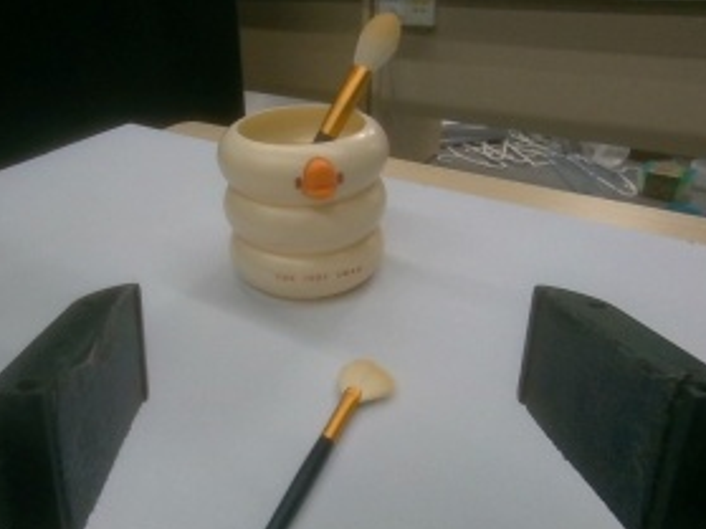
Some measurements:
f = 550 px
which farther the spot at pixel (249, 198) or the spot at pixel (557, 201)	The spot at pixel (557, 201).
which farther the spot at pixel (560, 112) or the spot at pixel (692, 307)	The spot at pixel (560, 112).
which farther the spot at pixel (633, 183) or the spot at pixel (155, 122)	The spot at pixel (633, 183).
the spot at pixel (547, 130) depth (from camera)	165.9 centimeters.
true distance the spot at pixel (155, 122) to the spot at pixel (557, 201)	52.3 centimeters.
